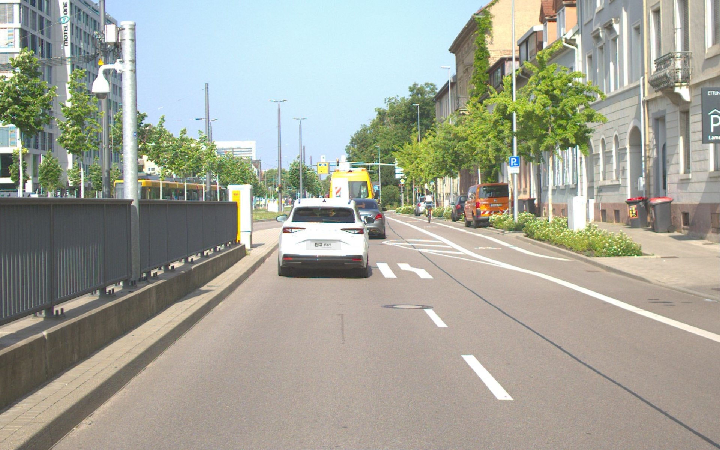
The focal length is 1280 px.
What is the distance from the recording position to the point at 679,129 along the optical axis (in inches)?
1677

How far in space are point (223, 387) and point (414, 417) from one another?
6.93 feet

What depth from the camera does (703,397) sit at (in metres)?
10.7

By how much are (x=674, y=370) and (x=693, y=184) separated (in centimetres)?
2973

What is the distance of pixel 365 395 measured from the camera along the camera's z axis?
34.0 feet

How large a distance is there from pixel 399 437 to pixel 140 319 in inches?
220

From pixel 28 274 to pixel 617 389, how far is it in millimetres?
4984

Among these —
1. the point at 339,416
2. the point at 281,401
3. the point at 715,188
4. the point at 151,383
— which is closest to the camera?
the point at 339,416

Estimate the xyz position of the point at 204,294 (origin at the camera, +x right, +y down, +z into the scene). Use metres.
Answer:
(-2.27, 1.10, 19.08)

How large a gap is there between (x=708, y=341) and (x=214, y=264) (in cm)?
883

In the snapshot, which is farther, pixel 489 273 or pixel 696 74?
pixel 696 74

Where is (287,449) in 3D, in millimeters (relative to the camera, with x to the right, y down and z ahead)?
(-440, 1428, 8057)

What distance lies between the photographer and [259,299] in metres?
20.3

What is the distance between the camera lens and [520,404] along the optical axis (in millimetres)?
10035

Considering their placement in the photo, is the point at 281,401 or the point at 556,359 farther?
the point at 556,359

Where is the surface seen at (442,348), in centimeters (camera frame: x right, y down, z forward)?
(92, 137, 1388)

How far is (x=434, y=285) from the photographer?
966 inches

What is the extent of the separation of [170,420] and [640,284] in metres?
18.3

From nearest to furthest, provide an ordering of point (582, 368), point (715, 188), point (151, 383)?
point (151, 383) < point (582, 368) < point (715, 188)

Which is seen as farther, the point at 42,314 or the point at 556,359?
the point at 556,359

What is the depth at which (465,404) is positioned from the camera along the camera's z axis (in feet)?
33.0

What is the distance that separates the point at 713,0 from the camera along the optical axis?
3839 centimetres

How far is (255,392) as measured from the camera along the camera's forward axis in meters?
10.4
